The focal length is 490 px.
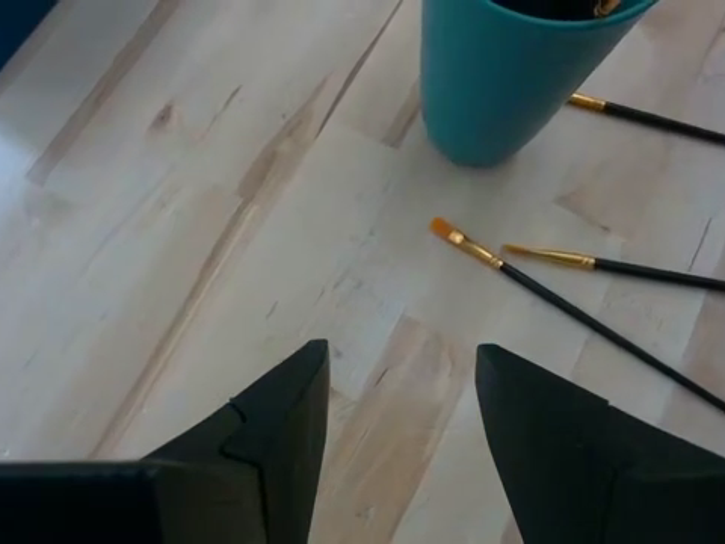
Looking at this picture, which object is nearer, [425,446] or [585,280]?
[425,446]

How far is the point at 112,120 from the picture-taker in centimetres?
27.6

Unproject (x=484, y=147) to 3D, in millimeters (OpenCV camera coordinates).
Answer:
(59, -60, 238)

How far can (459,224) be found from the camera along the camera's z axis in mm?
260

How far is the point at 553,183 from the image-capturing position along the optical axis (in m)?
0.266

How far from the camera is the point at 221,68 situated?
0.285m

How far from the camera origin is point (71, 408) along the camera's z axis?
235 millimetres

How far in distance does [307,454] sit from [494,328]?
0.180 m

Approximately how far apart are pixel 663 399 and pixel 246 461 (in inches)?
9.57

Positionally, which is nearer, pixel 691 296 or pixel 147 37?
pixel 691 296

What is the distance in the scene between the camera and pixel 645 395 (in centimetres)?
23.7

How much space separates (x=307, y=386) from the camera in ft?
0.268

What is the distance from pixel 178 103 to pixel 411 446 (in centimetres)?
22.6

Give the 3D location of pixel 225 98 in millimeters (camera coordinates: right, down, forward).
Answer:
(-78, -99, 280)

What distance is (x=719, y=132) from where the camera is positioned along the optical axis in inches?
10.81

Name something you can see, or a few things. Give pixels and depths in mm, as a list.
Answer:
- paintbrushes [582, 309]: 248 mm

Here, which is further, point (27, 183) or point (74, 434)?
point (27, 183)

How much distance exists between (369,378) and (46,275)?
0.176 m
